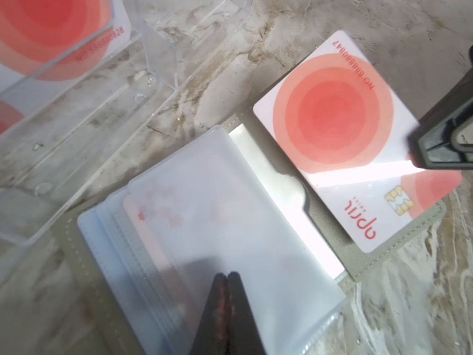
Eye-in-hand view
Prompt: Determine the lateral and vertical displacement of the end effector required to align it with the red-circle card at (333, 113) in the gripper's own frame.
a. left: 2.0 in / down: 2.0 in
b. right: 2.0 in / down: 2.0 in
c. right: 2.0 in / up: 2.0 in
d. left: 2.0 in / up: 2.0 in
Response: c

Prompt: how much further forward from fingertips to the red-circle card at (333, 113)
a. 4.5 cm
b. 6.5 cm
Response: a

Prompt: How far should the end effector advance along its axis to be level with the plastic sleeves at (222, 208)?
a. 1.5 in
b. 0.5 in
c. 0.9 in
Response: c

